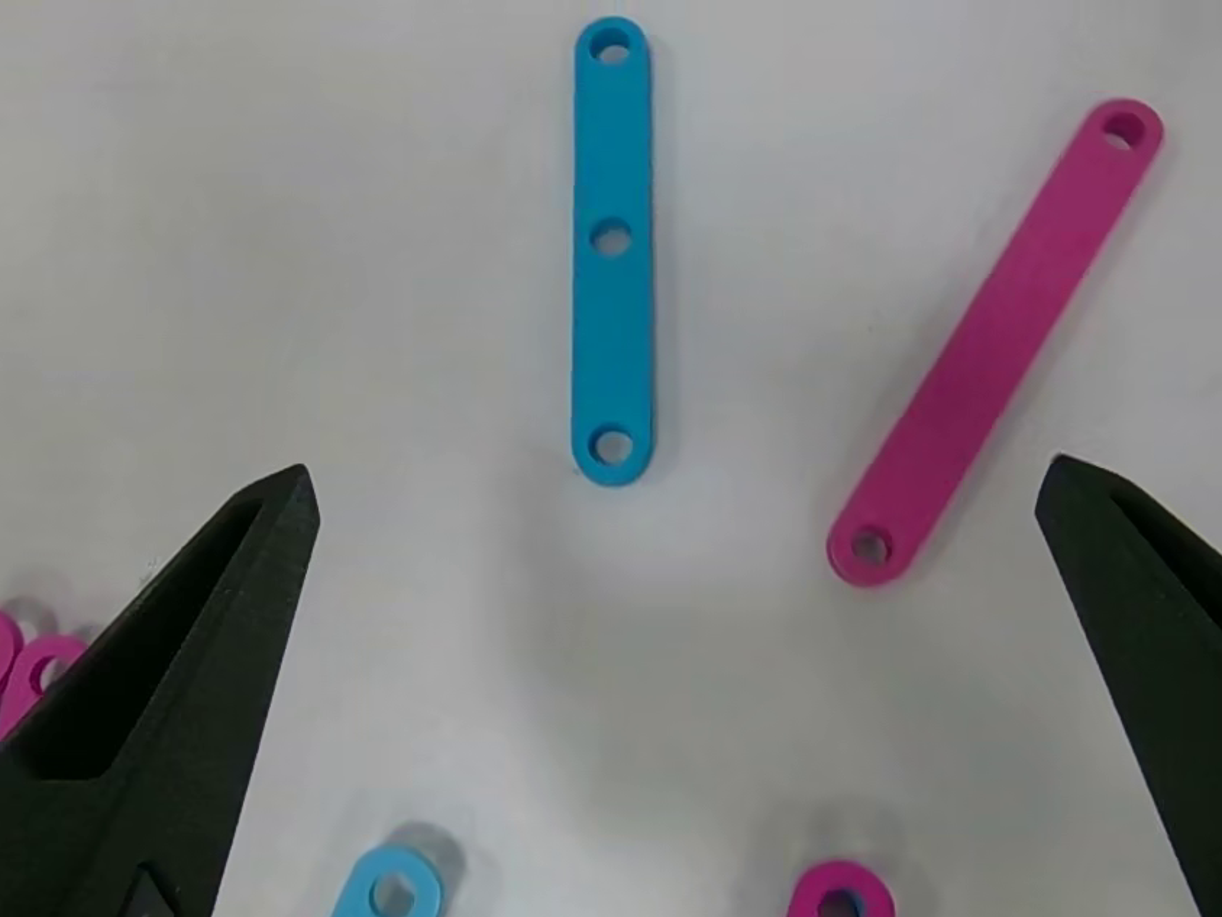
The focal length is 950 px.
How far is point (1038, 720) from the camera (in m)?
0.20
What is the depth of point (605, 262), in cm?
21.7
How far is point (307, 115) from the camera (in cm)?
24.2
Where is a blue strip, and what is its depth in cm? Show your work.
Location: (614, 236)
Edge pixels: (574, 251), (653, 251)
Span in the image = 653 - 574 = 79 px
Actual span ≈ 1.8 cm
Depth = focal length * actual span / span in the image = 950 * 1.8 / 79 = 21.6 cm
